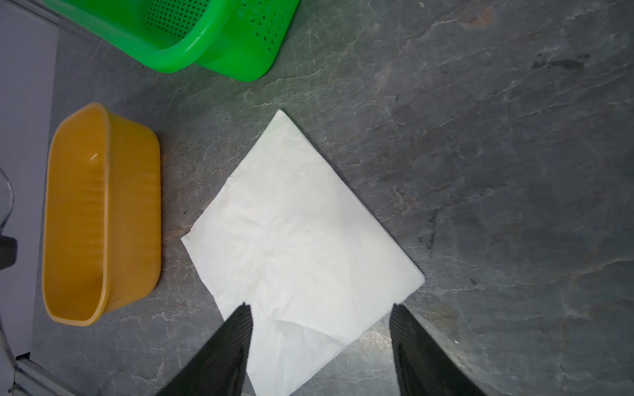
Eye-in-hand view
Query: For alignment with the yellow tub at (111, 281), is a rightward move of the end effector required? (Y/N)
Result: N.
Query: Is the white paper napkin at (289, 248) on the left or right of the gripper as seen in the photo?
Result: Left.
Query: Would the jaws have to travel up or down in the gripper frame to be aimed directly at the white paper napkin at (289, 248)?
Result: Down.
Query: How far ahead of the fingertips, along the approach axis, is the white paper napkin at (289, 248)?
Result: Roughly 10.8 centimetres.
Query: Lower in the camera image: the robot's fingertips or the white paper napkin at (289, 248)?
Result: The robot's fingertips.
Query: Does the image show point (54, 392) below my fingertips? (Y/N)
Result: Y.
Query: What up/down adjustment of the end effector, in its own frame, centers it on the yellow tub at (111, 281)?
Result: 9.9 centimetres down.
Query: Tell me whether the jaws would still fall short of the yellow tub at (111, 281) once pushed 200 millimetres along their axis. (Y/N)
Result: N.
